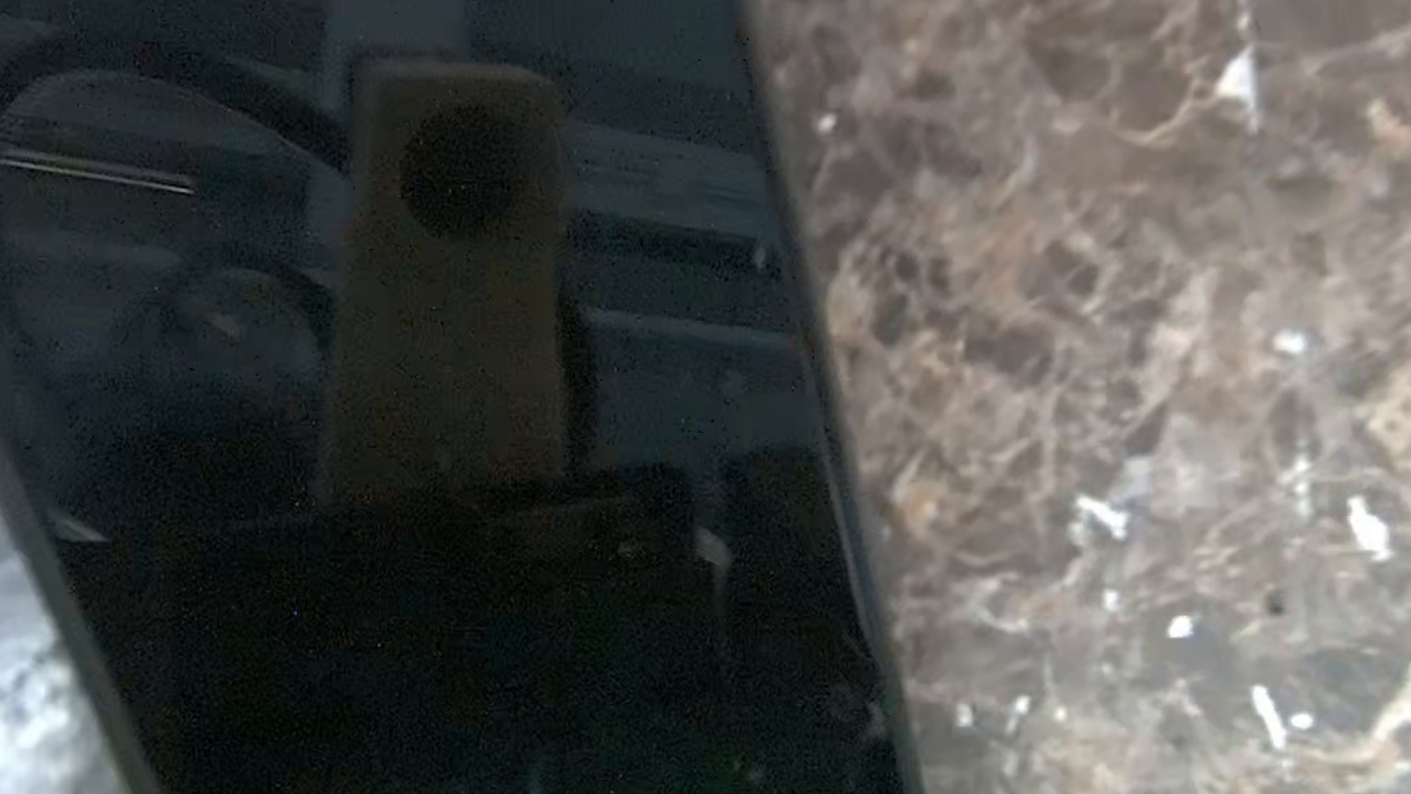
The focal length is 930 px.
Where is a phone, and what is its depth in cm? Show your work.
Position in the image: (308, 137)
Edge pixels: (65, 633), (845, 445)
Size in the image = √((845 − 65)² + (633 − 445)²) = 802 px
Actual size ≈ 8.0 cm
Depth = focal length × actual size / size in the image = 930 × 8.0 / 802 = 9.3 cm
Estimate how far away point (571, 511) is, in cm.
9.6
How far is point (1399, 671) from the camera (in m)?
0.130
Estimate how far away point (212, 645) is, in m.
0.089
